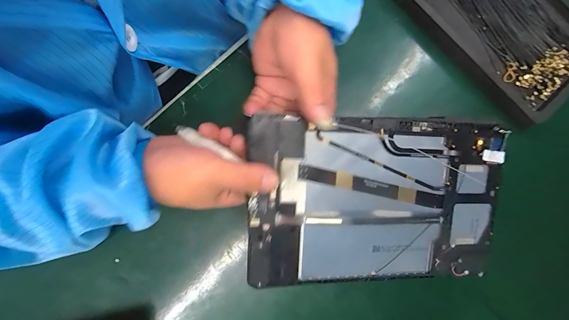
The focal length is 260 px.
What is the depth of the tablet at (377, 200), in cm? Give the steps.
Edge pixels: (247, 204), (495, 204)
True size ≈ 22.5 cm
Size in pixels = 495 - 247 = 248 px
Distance from the camera = focal length · true size / size in pixels = 260 · 22.5 / 248 = 23.6 cm
